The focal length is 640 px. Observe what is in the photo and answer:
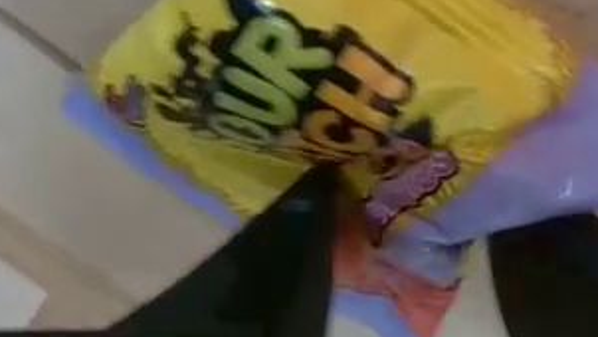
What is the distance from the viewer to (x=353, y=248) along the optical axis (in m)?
0.096

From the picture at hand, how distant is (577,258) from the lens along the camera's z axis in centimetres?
7.2

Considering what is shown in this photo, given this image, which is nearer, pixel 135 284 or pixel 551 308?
pixel 551 308

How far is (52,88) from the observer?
4.40 inches

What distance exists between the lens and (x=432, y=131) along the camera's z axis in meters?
0.078

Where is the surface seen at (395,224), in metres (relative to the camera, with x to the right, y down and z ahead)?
(0.013, 0.008, 0.090)

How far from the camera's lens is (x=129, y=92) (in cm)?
9.4

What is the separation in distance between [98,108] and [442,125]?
60mm

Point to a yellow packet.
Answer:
(327, 96)

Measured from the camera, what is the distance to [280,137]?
0.086 metres

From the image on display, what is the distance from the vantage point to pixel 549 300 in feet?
0.257

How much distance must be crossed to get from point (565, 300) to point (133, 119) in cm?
6.5

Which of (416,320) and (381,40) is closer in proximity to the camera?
(381,40)

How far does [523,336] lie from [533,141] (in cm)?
2.9

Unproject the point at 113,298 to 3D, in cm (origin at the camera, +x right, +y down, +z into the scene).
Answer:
(-3.4, 2.4, 12.8)

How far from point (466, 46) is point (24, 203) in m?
0.088

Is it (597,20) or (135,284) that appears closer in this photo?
(597,20)

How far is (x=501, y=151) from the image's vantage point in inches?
3.04
